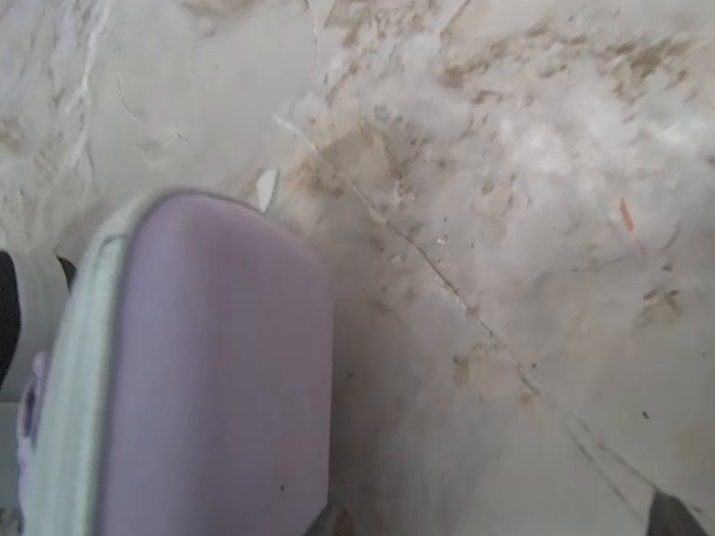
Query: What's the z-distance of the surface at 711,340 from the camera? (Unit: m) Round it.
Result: 0.12
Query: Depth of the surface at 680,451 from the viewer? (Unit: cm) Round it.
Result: 12
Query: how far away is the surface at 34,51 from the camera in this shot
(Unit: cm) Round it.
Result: 47
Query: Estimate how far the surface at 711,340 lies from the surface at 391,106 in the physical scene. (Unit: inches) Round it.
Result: 5
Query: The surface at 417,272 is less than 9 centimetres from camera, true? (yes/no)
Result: no
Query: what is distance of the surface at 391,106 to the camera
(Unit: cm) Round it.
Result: 21
